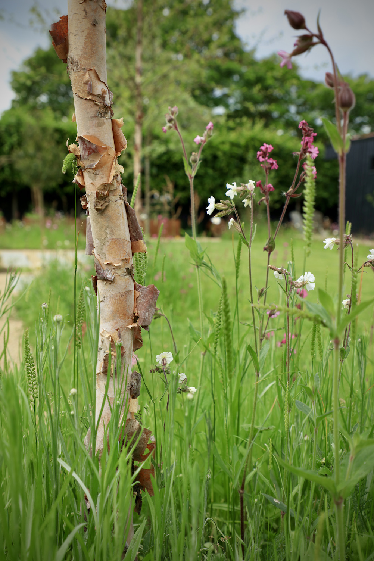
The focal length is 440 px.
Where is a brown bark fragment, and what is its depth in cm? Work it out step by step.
Position in the image: (135, 231)
Edges: (127, 202), (140, 252)
Apparent span = sqrt((140 - 127)^2 + (252 - 202)^2) = 52 px
Physical span ≈ 8.6 cm
Distance from the camera = focal length * physical span / apparent span = 440 * 8.6 / 52 = 72.8 cm
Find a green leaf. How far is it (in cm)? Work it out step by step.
Position in the image: (311, 476)
Edges: (277, 459), (336, 488)
Apparent span = sqrt((336 - 277)^2 + (488 - 459)^2) = 66 px
Physical span ≈ 7.9 cm
Distance from the camera = focal length * physical span / apparent span = 440 * 7.9 / 66 = 52.7 cm
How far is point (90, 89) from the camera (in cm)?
67.3
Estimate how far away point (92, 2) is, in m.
0.66
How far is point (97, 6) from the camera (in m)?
0.67
